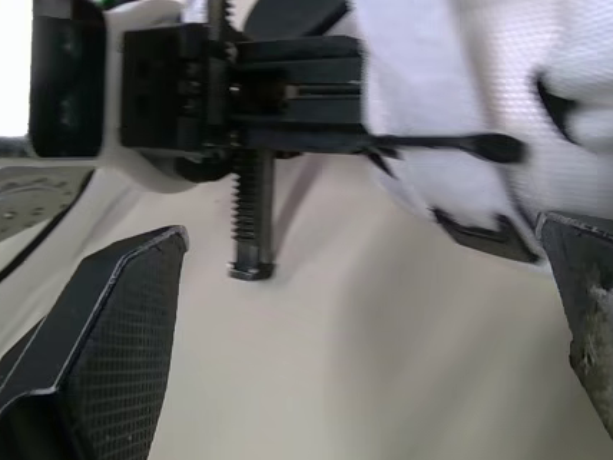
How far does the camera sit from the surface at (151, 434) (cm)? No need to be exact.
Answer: 8
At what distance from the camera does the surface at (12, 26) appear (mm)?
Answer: 110
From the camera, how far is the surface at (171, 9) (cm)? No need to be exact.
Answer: 18
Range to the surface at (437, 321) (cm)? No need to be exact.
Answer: 15
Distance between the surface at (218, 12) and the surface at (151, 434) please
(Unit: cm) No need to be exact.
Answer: 12
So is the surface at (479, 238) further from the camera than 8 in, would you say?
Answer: No.
